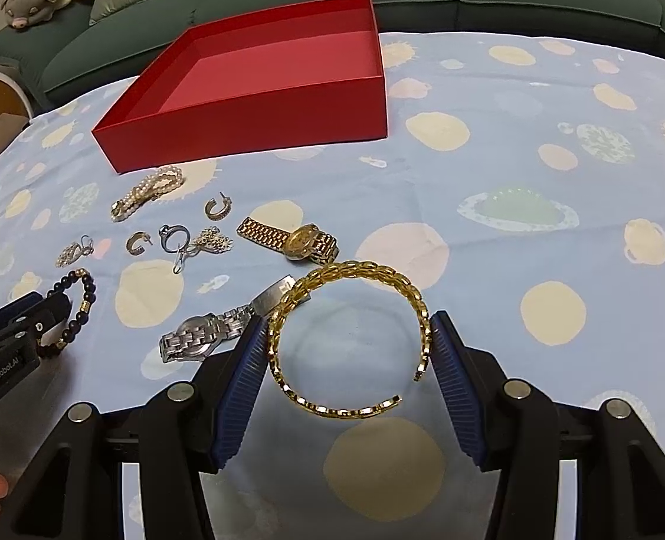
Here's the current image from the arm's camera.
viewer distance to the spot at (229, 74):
0.350 m
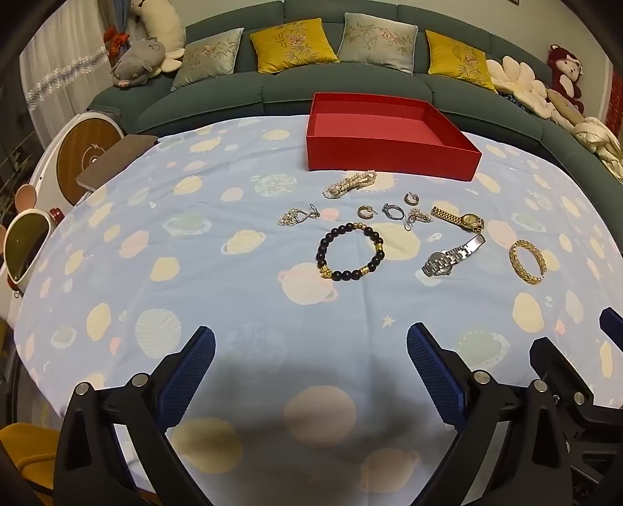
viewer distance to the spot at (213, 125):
0.428 m
